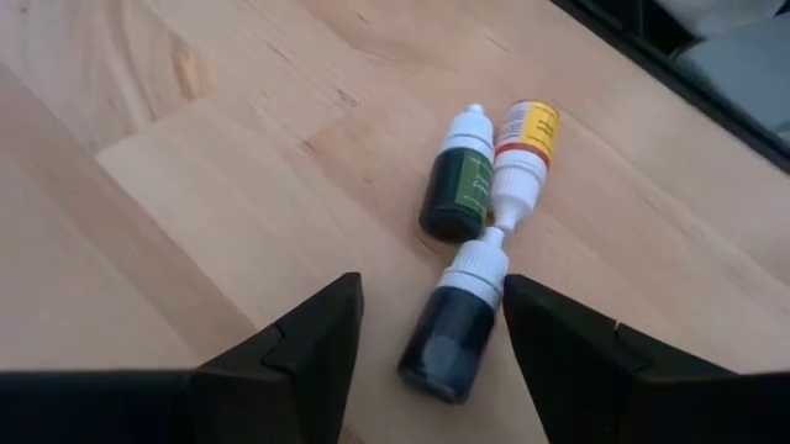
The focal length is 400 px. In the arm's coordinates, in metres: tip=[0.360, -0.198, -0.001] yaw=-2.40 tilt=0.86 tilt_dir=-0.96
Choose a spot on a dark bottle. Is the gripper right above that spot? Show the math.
Dark bottle: at (452, 321)
Going straight down, the gripper lands at: (435, 295)
Error right in the picture: about 0.002 m
Error up in the picture: about -0.008 m
Picture right, in the arm's axes = (cos(yaw), sin(yaw)) = (cos(-2.40), sin(-2.40)) = (-0.737, -0.675)
Picture up, in the arm's axes = (-sin(yaw), cos(yaw)) = (0.675, -0.737)
Move = error right * picture right + error up * picture up = 0.002 * (-0.737, -0.675) + (-0.008) * (0.675, -0.737) = (-0.007, 0.005) m
Goal = tip + move = (0.360, -0.198) + (-0.007, 0.005) = (0.353, -0.193) m
Length of the move = sqrt((-0.007)^2 + 0.005^2) = 0.009 m
Lined up (within 0.02 m)? 0.009 < 0.02, so yes
